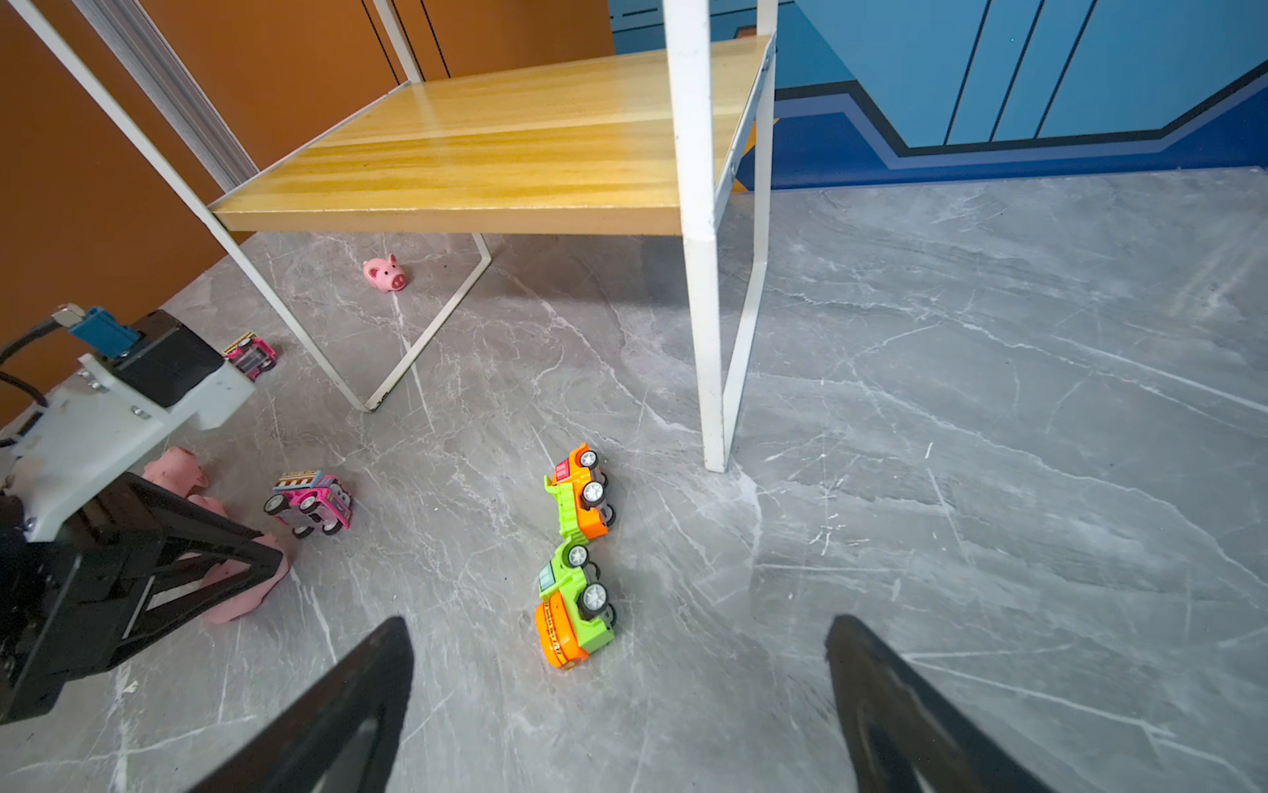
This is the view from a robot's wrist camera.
The pig at <380, 271> sits 466 mm from the camera.
The width of the pink car at <310, 502> is 53 mm.
The pink car at <310, 502> and the orange-and-green truck at <574, 612> are 186 mm apart.
